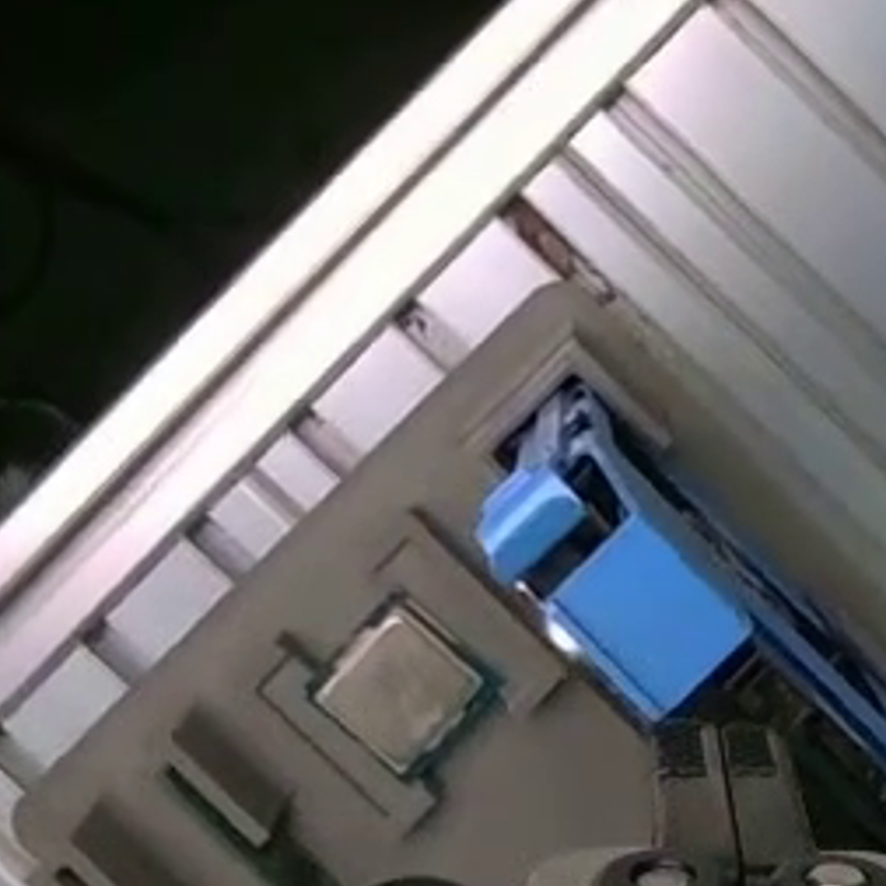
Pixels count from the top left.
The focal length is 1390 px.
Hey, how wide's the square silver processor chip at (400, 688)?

3.5 cm.

